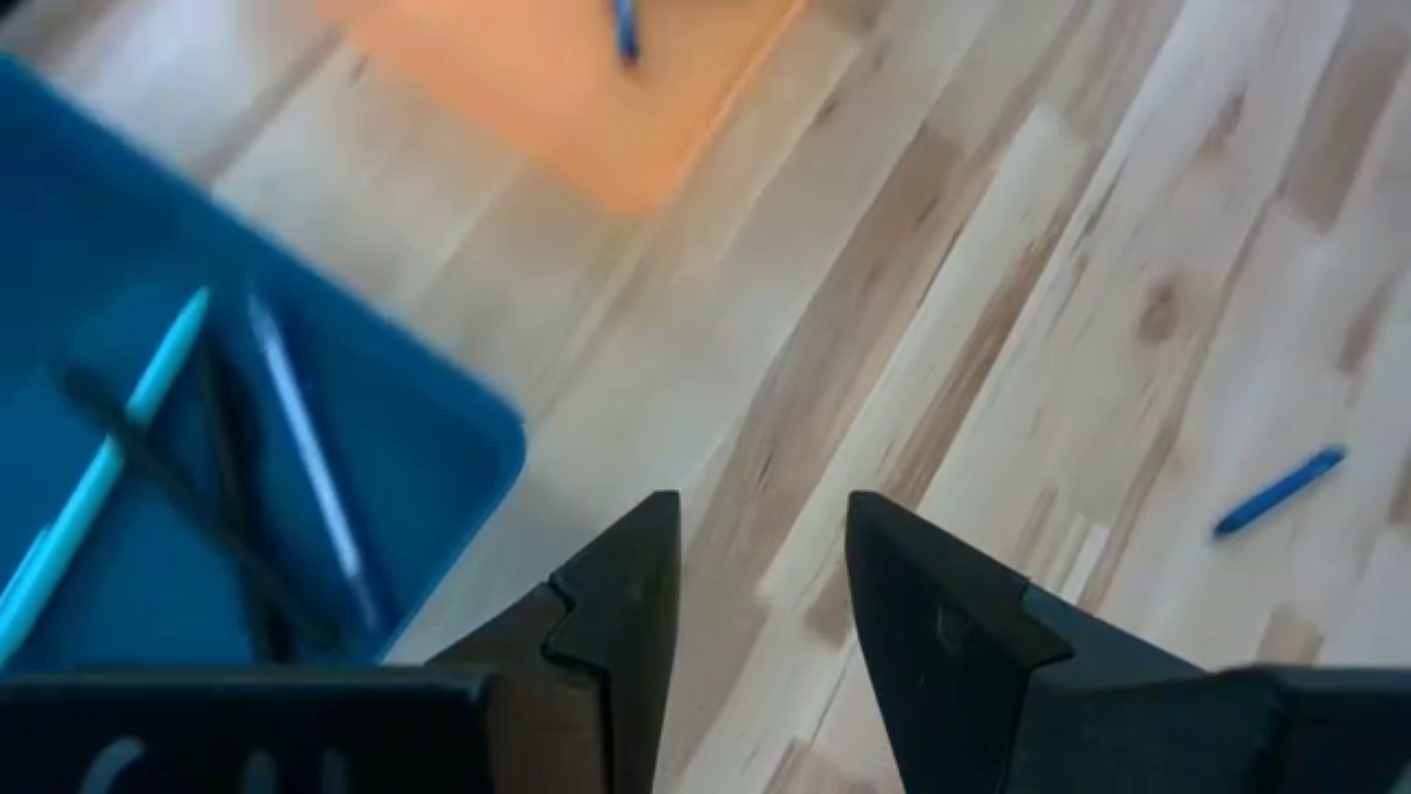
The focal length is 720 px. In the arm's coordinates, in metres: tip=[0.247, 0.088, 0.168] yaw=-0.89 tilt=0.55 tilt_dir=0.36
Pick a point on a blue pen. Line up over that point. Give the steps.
Blue pen: at (1301, 477)
Spot straight below the gripper: (651, 526)
Gap right in the image ≈ 0.326 m
Gap up in the image ≈ 0.023 m
Image right, in the arm's axes = (cos(yaw), sin(yaw)) = (cos(-0.89), sin(-0.89)) = (0.629, -0.777)
Image up, in the arm's axes = (-sin(yaw), cos(yaw)) = (0.777, 0.629)
Move = gap right × image right + gap up × image up = 0.326 × (0.629, -0.777) + 0.023 × (0.777, 0.629) = (0.223, -0.239) m
Target = tip + move = (0.247, 0.088) + (0.223, -0.239) = (0.470, -0.151) m
Length of the move = √(0.223² + (-0.239)²) = 0.327 m
Lined up before moving (within 0.02 m)? 0.327 ≥ 0.02, so no
